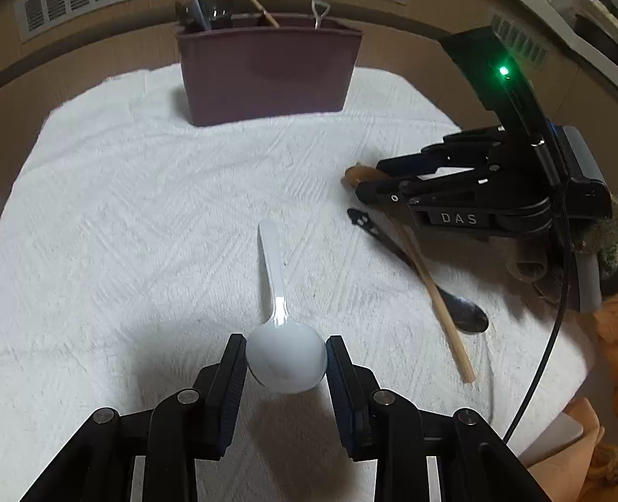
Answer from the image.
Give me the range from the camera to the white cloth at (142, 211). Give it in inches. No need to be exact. 8 in
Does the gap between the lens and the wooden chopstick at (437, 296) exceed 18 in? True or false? false
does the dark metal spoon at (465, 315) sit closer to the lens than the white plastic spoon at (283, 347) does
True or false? false
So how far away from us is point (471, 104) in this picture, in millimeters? 533 mm
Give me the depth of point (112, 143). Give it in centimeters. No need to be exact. 24 cm
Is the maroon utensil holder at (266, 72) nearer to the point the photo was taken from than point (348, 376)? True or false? false
